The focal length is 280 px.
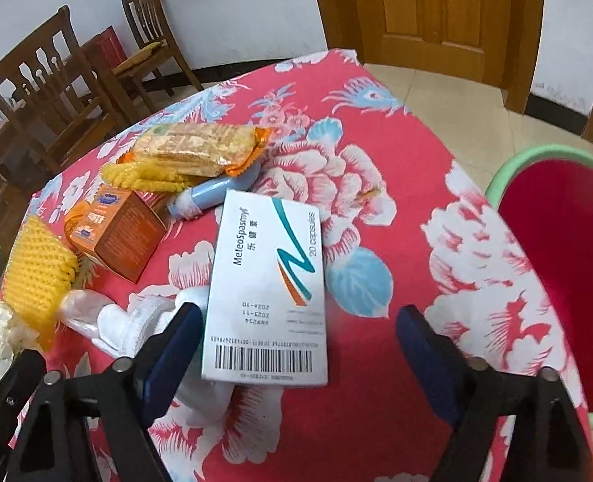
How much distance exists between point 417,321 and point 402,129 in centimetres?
15.3

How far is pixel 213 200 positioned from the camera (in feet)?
0.593

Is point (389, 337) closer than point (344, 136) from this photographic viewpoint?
Yes

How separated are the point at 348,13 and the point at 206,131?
52.95 inches

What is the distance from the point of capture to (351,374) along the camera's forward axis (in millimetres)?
114

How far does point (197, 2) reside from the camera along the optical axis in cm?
108.6

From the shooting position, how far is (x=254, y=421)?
11.1cm

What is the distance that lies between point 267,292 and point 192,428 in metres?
0.087

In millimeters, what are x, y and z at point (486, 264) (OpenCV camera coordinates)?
(99, 13, 122)

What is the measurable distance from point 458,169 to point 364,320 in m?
0.115

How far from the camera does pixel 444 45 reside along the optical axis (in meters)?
0.977

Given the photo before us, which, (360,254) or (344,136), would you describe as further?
(344,136)

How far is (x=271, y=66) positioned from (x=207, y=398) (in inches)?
13.90

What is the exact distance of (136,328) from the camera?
10.4 centimetres

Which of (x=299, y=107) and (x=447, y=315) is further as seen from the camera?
(x=299, y=107)

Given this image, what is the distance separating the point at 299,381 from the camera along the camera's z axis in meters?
0.102

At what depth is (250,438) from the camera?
107 millimetres

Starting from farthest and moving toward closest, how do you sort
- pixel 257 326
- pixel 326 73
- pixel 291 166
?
pixel 326 73 → pixel 291 166 → pixel 257 326

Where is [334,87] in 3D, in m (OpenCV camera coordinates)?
(0.037, -0.150, 0.242)

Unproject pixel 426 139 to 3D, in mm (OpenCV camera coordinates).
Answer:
(94, -73, 178)

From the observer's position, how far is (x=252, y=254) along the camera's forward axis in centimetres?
11.8

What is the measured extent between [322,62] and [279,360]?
317mm

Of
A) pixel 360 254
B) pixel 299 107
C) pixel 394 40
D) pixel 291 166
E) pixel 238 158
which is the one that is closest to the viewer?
pixel 360 254
